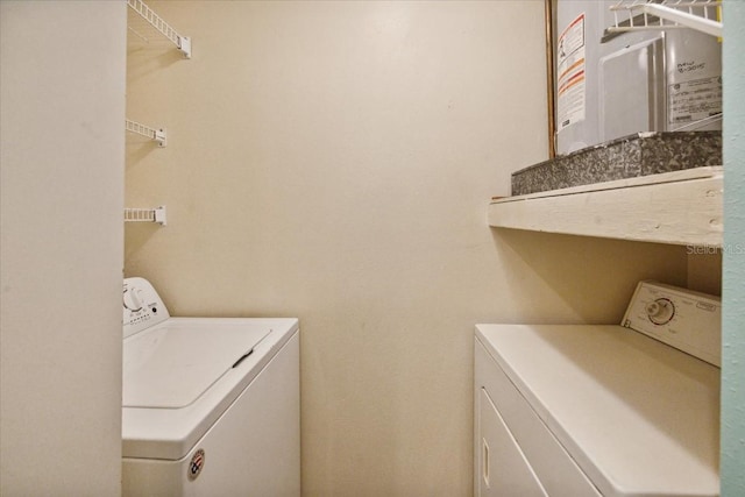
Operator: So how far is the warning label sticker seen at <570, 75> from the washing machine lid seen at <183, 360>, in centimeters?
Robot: Approximately 139.7 cm.
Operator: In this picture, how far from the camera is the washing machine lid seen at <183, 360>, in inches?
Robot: Somewhere near 41.8 in.
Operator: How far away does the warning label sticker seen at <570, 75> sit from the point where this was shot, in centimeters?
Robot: The depth is 111.5 cm.
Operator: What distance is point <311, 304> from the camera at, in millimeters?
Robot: Point <311, 304> sits about 1473 mm away.
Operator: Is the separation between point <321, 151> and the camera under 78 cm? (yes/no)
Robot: no
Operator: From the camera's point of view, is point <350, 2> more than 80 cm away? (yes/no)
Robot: yes
